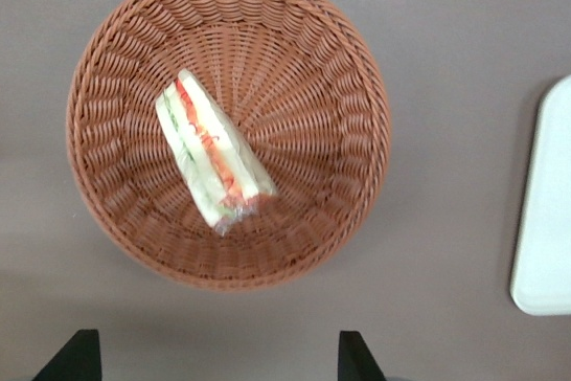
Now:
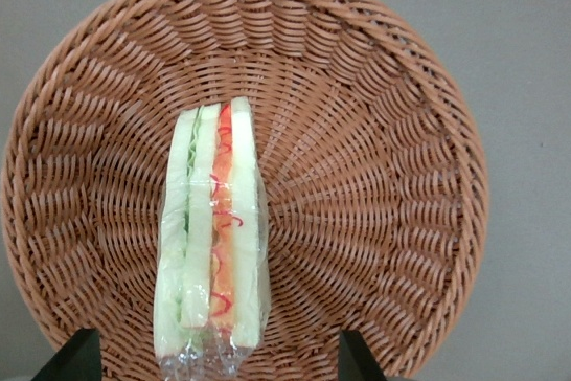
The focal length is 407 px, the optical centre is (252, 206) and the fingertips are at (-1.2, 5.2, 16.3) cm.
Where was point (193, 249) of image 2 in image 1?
[200, 165]
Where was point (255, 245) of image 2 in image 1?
[231, 144]
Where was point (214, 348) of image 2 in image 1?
[236, 206]
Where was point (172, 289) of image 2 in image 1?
[200, 191]
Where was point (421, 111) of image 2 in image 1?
[326, 35]
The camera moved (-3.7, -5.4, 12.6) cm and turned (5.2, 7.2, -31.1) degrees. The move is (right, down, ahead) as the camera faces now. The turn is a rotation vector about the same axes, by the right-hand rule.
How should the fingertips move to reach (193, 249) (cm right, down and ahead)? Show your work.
Match in image 1: (200, 165)
Lens distortion: small
Corrected for the turn = (200, 165) rotated by (-5.2, -7.2, 31.1) degrees = (170, 165)
Parallax in y = 165 - 249 = -84 px
Pixels from centre = 165 - 206 = -41 px
Depth = (focal length * move down - pixels from centre * move ahead) / parallax = (407 * (-5.4) - (-41) * 12.6) / (-84) = (-2197.8 - (-516.6)) / (-84) = -1681.2 / (-84) = 20.0 cm
Right of the camera = (x - centre x) * depth / focal length = (193 - 252) * 20.0 / 407 = -2.9 cm
Down from the camera = (y - centre y) * depth / focal length = (249 - 206) * 20.0 / 407 = 2.1 cm
From the fingertips = (right, down, depth) - fingertips = (-2.9, 2.1, 20.0) - (-1.2, 5.2, 16.3) = (-1.7, -3.1, 3.7) cm
Between the fingers? no
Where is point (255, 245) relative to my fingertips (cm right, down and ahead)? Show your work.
Match in image 1: (231, 144)
Lens distortion: small
Corrected for the turn = (231, 144) rotated by (-5.2, -7.2, 31.1) degrees = (208, 164)
Parallax in y = 164 - 245 = -81 px
Pixels from centre = 164 - 206 = -42 px
Depth = (focal length * move down - pixels from centre * move ahead) / parallax = (407 * (-5.4) - (-42) * 12.6) / (-81) = (-2197.8 - (-529.2)) / (-81) = -1668.6 / (-81) = 20.6 cm
Right of the camera = (x - centre x) * depth / focal length = (255 - 252) * 20.6 / 407 = 0.2 cm
Down from the camera = (y - centre y) * depth / focal length = (245 - 206) * 20.6 / 407 = 2.0 cm
From the fingertips = (right, down, depth) - fingertips = (0.2, 2.0, 20.6) - (-1.2, 5.2, 16.3) = (1.4, -3.2, 4.3) cm
Between the fingers? no
